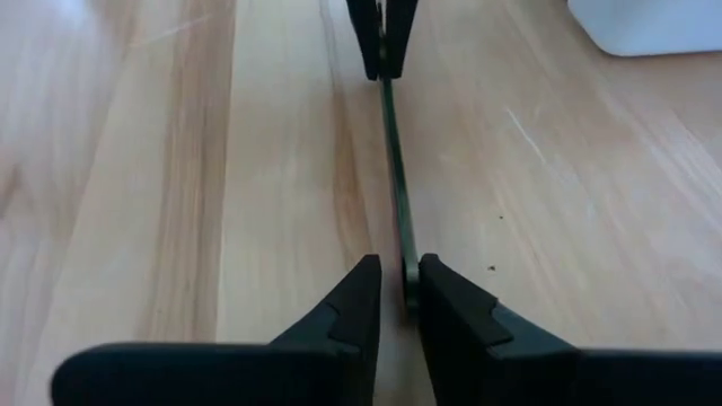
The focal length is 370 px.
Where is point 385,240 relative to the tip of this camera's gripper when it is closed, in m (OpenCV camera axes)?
(-0.003, -0.007, 0.009)

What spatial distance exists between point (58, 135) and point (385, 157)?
0.123 meters

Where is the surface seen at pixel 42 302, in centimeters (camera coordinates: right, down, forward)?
(-9.2, 2.8, 10.4)

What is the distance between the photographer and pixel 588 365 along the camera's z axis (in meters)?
0.036

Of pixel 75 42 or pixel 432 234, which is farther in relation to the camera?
pixel 75 42

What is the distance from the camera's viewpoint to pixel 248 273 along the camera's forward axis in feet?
0.363

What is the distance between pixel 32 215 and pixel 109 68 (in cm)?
7.4

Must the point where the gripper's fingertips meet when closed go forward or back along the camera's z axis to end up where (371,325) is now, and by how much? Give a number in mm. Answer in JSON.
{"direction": "back", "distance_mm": 39}

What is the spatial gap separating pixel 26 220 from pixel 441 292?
13.3 centimetres

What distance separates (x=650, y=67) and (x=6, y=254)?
0.867 feet

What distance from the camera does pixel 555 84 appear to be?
0.529 feet

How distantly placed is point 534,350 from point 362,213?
0.075 m

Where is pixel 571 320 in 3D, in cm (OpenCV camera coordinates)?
(6.2, 3.4, 10.7)

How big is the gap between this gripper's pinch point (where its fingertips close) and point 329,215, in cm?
2.9

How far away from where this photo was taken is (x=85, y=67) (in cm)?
15.6

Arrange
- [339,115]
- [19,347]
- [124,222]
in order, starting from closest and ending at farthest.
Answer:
[19,347], [124,222], [339,115]

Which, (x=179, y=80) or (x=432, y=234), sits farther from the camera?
(x=179, y=80)

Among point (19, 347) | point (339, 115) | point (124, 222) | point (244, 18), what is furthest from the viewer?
point (244, 18)

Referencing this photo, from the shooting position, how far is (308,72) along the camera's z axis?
15.9 cm

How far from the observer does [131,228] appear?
117mm

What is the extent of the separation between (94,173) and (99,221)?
0.021 m

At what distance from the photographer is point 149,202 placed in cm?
12.2

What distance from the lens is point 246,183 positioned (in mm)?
128

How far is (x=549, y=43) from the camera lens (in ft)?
0.579

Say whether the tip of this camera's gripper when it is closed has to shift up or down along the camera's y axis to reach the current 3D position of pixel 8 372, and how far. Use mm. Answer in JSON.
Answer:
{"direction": "down", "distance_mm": 25}

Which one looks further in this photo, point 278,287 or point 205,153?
point 205,153

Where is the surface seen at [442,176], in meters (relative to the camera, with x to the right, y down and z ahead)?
(0.029, -0.011, 0.132)
